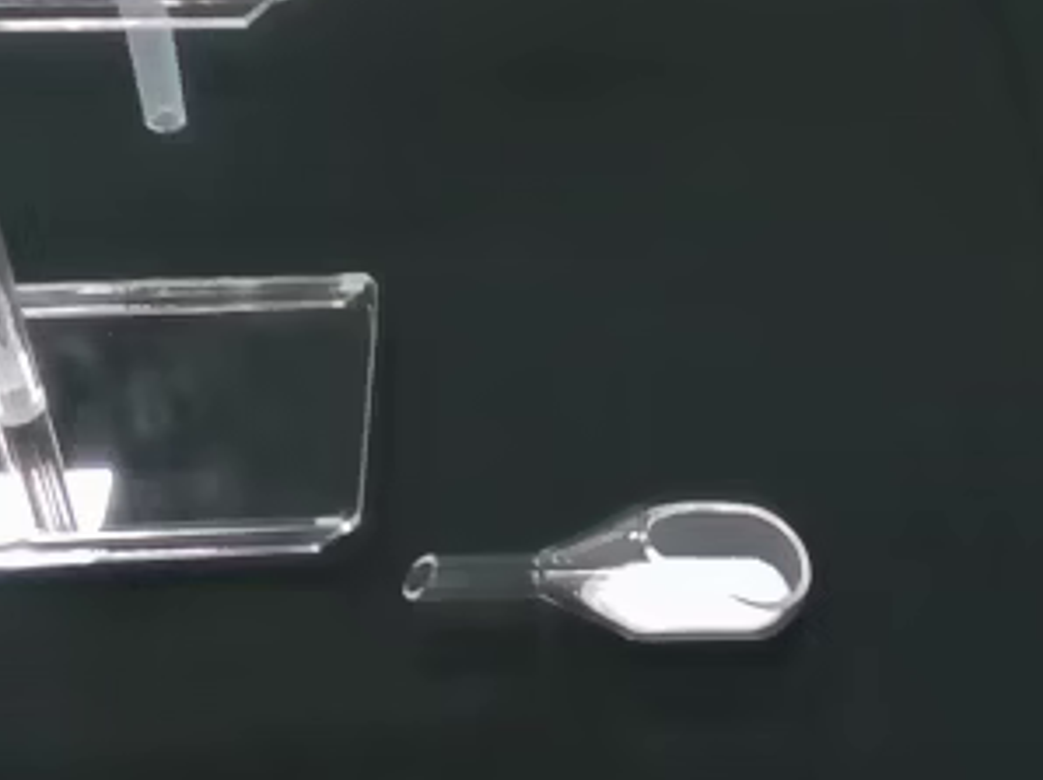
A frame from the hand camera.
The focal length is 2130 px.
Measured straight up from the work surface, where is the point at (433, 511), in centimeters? Relative to the work surface, the height of the point at (433, 511) is 0.0cm.
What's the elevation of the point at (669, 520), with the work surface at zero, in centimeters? Relative to the work surface, the height of the point at (669, 520) is 2.0cm.
